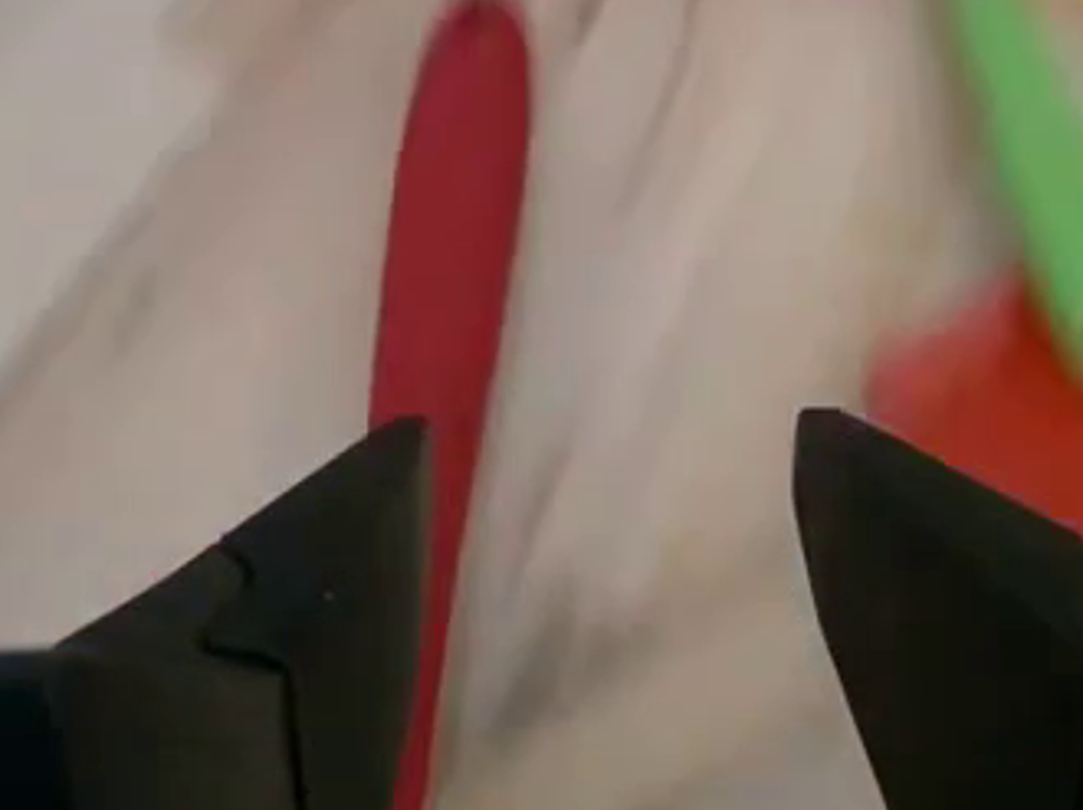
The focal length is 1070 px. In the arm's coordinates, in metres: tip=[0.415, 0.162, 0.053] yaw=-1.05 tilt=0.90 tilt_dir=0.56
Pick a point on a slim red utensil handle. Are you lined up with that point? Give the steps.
Slim red utensil handle: at (447, 303)
Where the gripper would land if it went straight down: (619, 610)
Offset right in the image: about -0.028 m
Offset up in the image: about 0.050 m
Image right, in the arm's axes = (cos(yaw), sin(yaw)) = (cos(-1.05), sin(-1.05)) = (0.498, -0.867)
Image up, in the arm's axes = (-sin(yaw), cos(yaw)) = (0.867, 0.498)
Move = offset right * image right + offset up * image up = -0.028 * (0.498, -0.867) + 0.050 * (0.867, 0.498) = (0.029, 0.049) m
New position = tip + move = (0.415, 0.162) + (0.029, 0.049) = (0.444, 0.211) m
Length of the move = sqrt(0.029^2 + 0.049^2) = 0.057 m
Lined up (within 0.02 m)? 0.057 >= 0.02, so no
